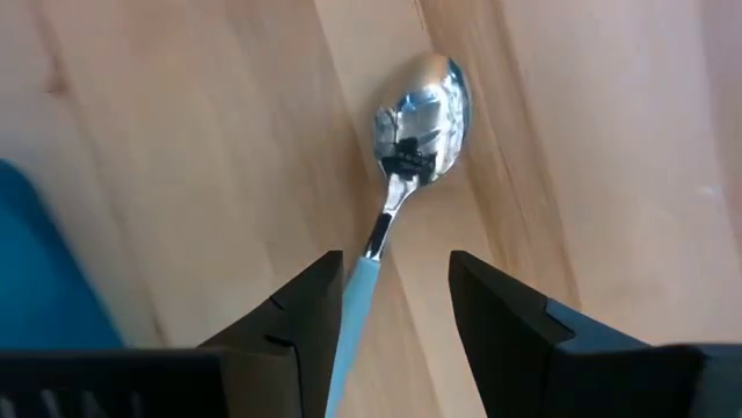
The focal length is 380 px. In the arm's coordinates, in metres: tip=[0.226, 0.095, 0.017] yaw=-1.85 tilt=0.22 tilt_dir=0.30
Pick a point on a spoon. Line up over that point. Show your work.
Spoon: at (421, 121)
Where the gripper would land: (408, 247)
Gap right in the image ~ 0.003 m
Gap up in the image ~ 0.043 m
Image right, in the arm's axes = (cos(yaw), sin(yaw)) = (cos(-1.85), sin(-1.85)) = (-0.276, -0.961)
Image up, in the arm's axes = (-sin(yaw), cos(yaw)) = (0.961, -0.276)
Move = gap right * image right + gap up * image up = 0.003 * (-0.276, -0.961) + 0.043 * (0.961, -0.276) = (0.040, -0.015) m
Target = tip + move = (0.226, 0.095) + (0.040, -0.015) = (0.266, 0.080) m
Length of the move = sqrt(0.040**2 + (-0.015)**2) = 0.043 m
Lined up already (within 0.02 m)? 0.043 >= 0.02, so no
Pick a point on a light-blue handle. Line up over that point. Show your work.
Light-blue handle: at (362, 283)
Where the gripper would land: (408, 247)
Gap right in the image ~ -0.016 m
Gap up in the image ~ -0.011 m
Image right, in the arm's axes = (cos(yaw), sin(yaw)) = (cos(-1.85), sin(-1.85)) = (-0.276, -0.961)
Image up, in the arm's axes = (-sin(yaw), cos(yaw)) = (0.961, -0.276)
Move = gap right * image right + gap up * image up = -0.016 * (-0.276, -0.961) + (-0.011) * (0.961, -0.276) = (-0.006, 0.018) m
Target = tip + move = (0.226, 0.095) + (-0.006, 0.018) = (0.220, 0.113) m
Length of the move = sqrt((-0.006)**2 + 0.018**2) = 0.019 m
Lined up already (within 0.02 m)? 0.019 < 0.02, so yes
